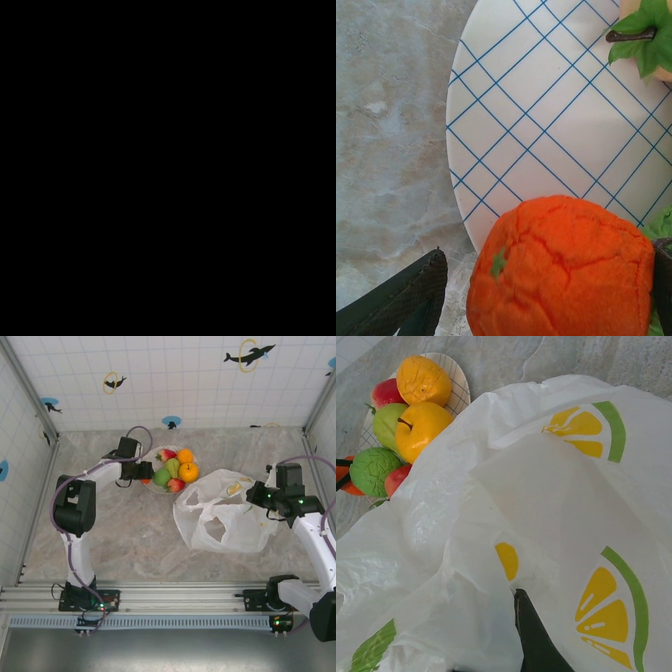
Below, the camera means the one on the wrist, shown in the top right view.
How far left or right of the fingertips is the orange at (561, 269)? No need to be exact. 3mm right
